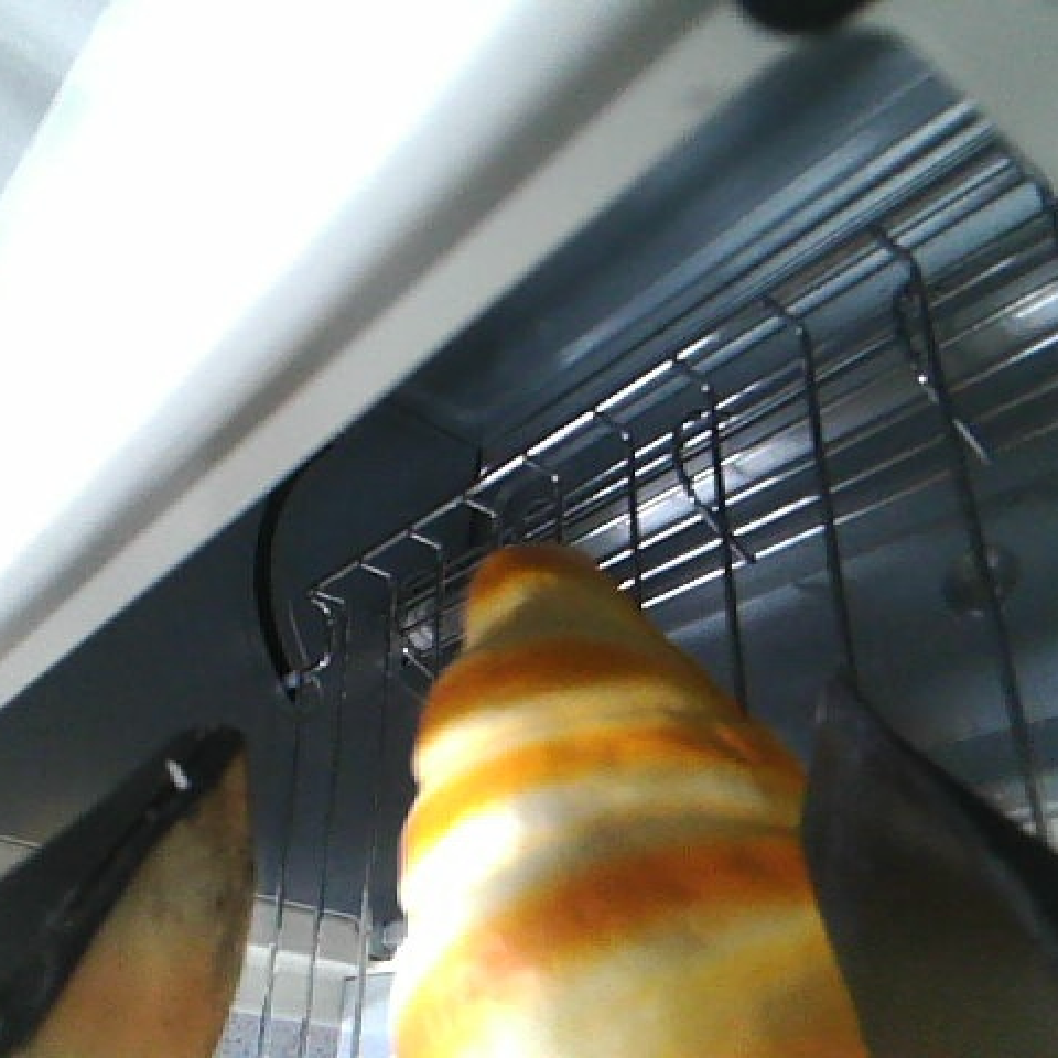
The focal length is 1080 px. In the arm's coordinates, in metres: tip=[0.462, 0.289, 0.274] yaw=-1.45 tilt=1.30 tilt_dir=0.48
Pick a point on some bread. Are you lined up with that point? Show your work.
Bread: at (609, 898)
Spot straight below the gripper: (525, 801)
Gap right in the image ~ -0.013 m, ignoring height (the point only appears right of the landing spot because of the viewpoint)
Gap up in the image ~ 0.000 m
Image right, in the arm's axes = (cos(yaw), sin(yaw)) = (cos(-1.45), sin(-1.45)) = (0.121, -0.993)
Image up, in the arm's axes = (-sin(yaw), cos(yaw)) = (0.993, 0.121)
Move = gap right * image right + gap up * image up = -0.013 * (0.121, -0.993) + 0.000 * (0.993, 0.121) = (-0.002, 0.013) m
Target = tip + move = (0.462, 0.289) + (-0.002, 0.013) = (0.460, 0.302) m
Distance to move = sqrt((-0.002)**2 + 0.013**2) = 0.013 m
Lined up (within 0.02 m)? 0.013 < 0.02, so yes
